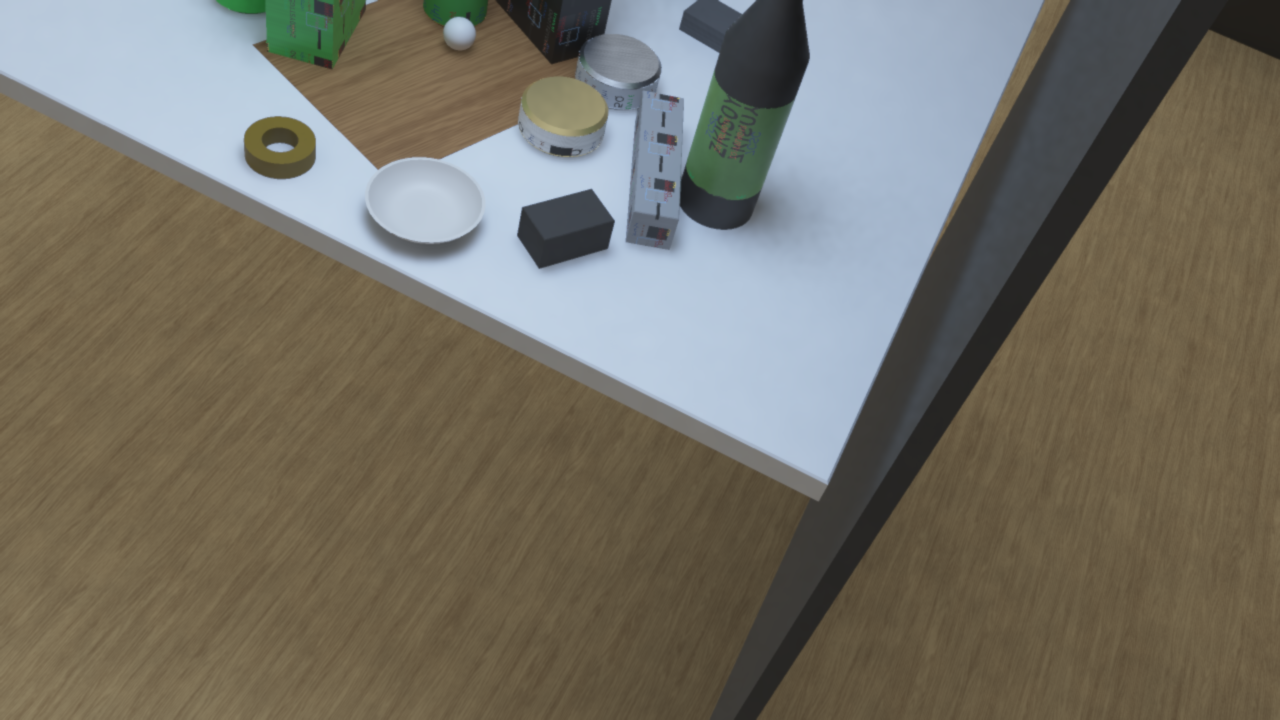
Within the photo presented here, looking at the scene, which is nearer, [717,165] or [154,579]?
[717,165]

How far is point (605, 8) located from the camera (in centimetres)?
130.2

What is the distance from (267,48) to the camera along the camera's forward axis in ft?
4.071

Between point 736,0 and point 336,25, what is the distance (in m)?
0.473

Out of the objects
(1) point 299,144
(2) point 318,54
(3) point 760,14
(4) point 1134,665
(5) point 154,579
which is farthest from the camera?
(4) point 1134,665

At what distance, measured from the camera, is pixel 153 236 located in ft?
7.382

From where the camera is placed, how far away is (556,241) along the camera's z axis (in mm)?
1118

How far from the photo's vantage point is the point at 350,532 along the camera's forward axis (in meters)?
1.964

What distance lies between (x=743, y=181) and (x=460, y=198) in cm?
25.8

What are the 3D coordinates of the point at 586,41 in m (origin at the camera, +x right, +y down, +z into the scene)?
(-0.055, -0.329, 1.322)

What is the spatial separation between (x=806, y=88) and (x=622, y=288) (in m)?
0.382

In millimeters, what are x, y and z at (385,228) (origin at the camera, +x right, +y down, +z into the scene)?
(-219, -113, 1101)

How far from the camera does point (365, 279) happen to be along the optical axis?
7.494ft

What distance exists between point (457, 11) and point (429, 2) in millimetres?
32

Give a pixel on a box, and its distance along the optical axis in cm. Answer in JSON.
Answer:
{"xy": [565, 228], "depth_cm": 112.2}

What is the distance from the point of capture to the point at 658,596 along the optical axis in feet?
6.563

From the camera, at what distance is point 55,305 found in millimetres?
2118

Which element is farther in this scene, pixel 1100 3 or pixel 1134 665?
pixel 1134 665
